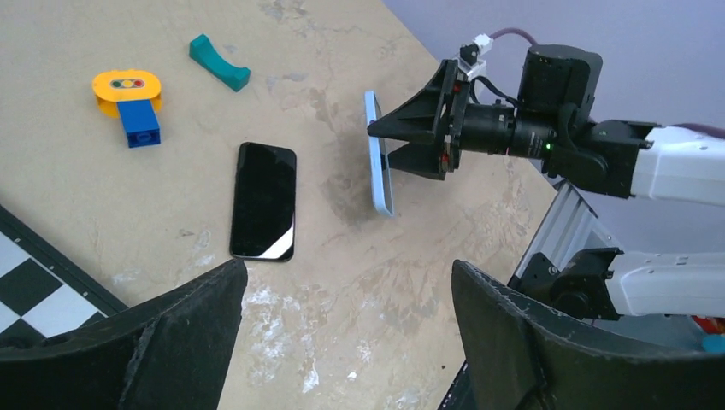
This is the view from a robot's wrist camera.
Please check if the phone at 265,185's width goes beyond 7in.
No
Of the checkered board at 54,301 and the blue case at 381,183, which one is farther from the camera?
The blue case
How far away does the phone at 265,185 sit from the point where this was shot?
17in
